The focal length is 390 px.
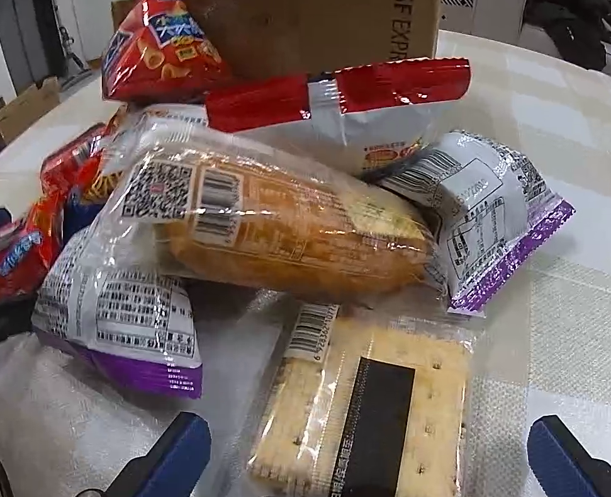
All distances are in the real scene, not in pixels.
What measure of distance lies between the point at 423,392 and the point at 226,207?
8.4 centimetres

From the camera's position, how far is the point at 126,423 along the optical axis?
0.420ft

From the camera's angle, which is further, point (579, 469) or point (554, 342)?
point (554, 342)

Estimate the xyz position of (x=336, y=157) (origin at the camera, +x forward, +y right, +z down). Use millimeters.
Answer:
(148, 11, -36)

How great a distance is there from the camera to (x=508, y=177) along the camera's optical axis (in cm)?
15.0

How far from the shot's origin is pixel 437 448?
0.096 meters

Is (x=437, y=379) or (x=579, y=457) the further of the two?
(x=437, y=379)

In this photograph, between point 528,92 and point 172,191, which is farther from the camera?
point 528,92

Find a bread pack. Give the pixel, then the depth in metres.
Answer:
[275,227], 0.122 metres

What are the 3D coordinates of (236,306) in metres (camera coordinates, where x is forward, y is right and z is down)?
(0.163, -0.030, 0.024)

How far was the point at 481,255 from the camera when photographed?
0.480 feet

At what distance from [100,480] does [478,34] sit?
1.903 m

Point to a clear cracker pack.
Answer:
(364, 430)

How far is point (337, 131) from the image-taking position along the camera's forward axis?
0.141m

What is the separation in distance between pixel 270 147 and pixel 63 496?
0.516 ft

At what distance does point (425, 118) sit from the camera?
0.144 m

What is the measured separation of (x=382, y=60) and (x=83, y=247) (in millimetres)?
171

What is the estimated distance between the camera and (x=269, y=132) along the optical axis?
139mm

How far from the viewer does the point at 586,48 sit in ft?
4.139
